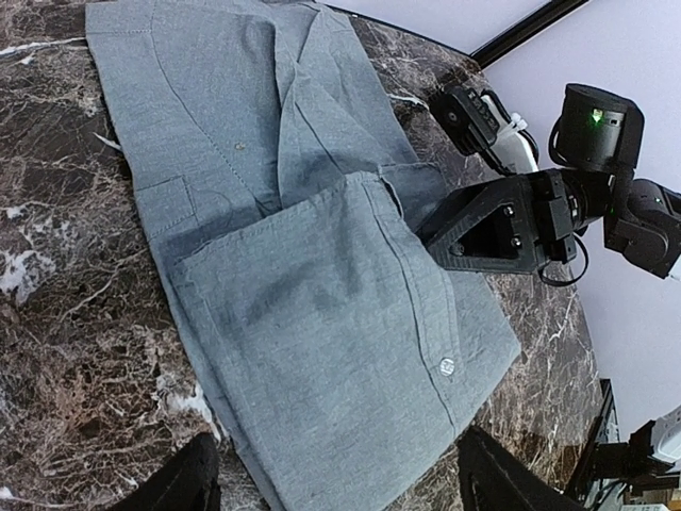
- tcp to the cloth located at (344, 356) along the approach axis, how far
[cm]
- About 9.8 cm.
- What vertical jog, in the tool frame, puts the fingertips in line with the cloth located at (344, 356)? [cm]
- 4.6 cm down.
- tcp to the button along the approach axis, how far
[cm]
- About 11.9 cm.
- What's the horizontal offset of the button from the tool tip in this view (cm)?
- 7.6 cm to the right.
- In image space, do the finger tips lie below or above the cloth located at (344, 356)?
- Below.
